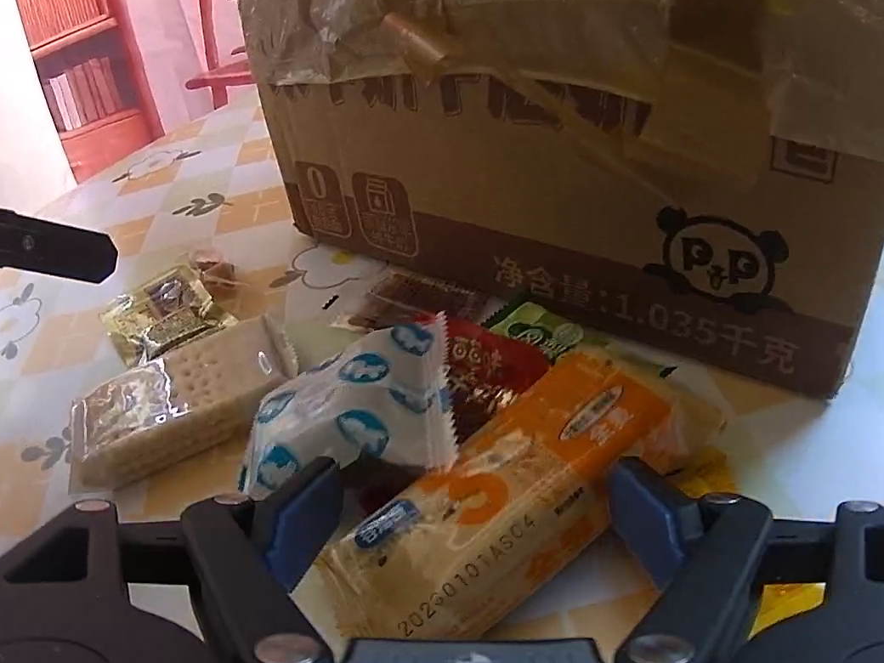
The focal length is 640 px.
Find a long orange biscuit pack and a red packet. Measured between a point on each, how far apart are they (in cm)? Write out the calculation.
Long orange biscuit pack: pixel (511, 501), depth ≈ 16.0 cm
Red packet: pixel (485, 374), depth ≈ 20.9 cm
Offset in the image plane ≈ 2.9 cm
Depth offset = 20.9 − 16.0 = 4.9 cm
Distance = √(offset in the image plane² + depth offset²) = √(2.9² + 4.9²) = 5.7 cm
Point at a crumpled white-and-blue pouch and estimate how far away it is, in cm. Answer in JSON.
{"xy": [349, 425], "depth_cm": 17.6}
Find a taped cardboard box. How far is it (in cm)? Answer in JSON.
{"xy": [587, 34], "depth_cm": 18.2}
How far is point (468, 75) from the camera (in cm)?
22.2
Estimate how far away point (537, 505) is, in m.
0.159
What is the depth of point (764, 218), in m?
0.186
